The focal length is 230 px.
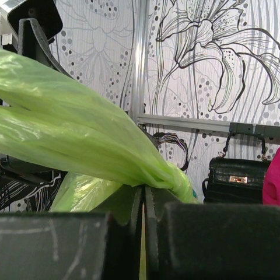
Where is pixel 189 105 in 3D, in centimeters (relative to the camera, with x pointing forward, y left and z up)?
(74.5, -16.2, 11.2)

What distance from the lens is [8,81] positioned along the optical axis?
3.75 inches

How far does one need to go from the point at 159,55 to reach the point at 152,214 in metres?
0.805

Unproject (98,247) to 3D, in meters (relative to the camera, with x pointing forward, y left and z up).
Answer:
(0.032, 0.006, -0.015)

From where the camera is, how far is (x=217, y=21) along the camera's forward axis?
66.3cm

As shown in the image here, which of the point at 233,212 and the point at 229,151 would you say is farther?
the point at 229,151

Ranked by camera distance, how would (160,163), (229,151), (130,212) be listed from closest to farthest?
(130,212) → (160,163) → (229,151)

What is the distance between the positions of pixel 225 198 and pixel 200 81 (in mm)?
360

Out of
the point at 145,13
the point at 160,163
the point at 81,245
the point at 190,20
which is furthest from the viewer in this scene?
the point at 145,13

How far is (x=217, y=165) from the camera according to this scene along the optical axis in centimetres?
62.0

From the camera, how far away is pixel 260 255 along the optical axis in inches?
1.18

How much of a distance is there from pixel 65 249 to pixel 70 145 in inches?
2.76

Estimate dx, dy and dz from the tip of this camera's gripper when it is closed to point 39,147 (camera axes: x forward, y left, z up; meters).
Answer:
(-0.053, 0.044, 0.017)

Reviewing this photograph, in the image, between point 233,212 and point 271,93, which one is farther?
point 271,93

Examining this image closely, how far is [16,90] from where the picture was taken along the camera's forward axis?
3.73 inches

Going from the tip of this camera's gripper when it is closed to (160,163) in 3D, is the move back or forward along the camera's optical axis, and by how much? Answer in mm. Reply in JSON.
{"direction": "back", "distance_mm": 36}

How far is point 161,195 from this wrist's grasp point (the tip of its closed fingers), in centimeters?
5.5

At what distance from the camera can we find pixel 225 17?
647 millimetres

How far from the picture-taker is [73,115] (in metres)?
0.102

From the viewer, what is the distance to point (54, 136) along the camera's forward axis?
0.095 m

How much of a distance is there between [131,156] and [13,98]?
0.184 feet

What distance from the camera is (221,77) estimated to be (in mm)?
668

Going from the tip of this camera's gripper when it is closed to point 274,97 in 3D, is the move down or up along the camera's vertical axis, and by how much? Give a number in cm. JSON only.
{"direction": "up", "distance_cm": 13.2}

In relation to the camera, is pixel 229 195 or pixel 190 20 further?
pixel 190 20

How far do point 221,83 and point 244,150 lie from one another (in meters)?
0.206

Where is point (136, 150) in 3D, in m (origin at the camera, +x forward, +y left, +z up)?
(0.107, 0.002, -0.005)

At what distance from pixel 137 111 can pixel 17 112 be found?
784mm
